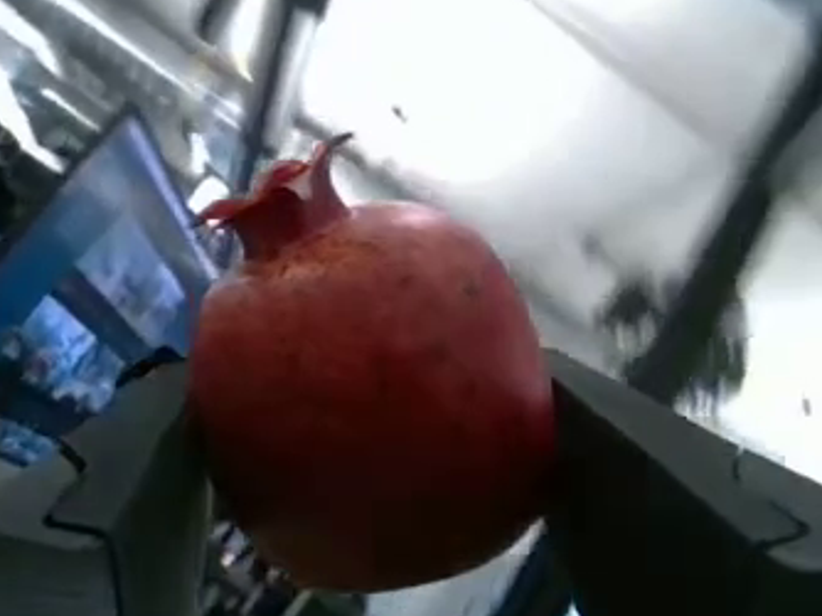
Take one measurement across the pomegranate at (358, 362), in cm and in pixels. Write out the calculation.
Actual size ≈ 5.1 cm
Edge pixels: (286, 162), (438, 581)
Size in the image = √((438 − 286)² + (581 − 162)²) = 446 px
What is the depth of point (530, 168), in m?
3.003
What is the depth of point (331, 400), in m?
0.082
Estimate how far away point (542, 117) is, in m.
2.730
